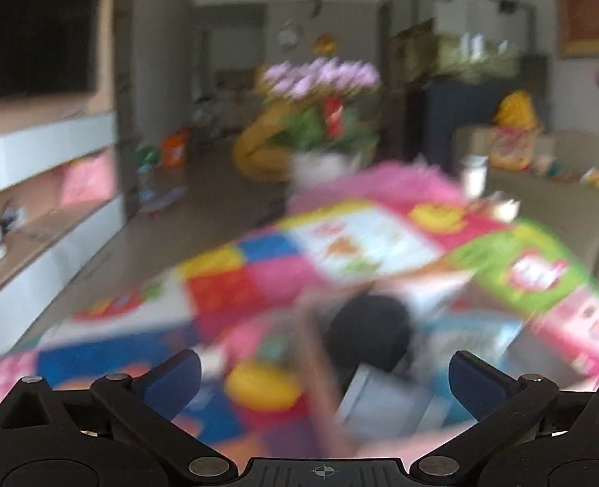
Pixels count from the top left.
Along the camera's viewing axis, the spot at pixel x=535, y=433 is 0.2ft out.
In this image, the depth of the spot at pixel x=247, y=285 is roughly 1.7ft.
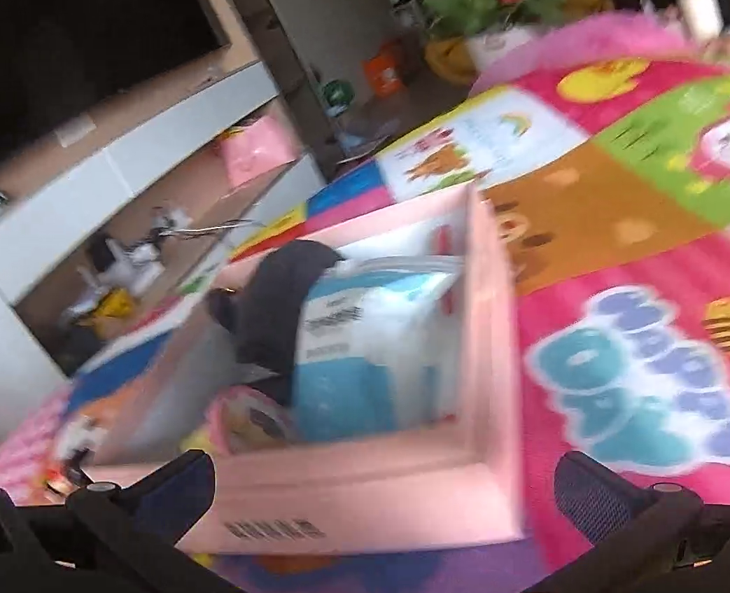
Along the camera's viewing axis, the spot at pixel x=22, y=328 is 3.7ft out.
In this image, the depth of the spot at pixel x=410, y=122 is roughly 9.6ft.
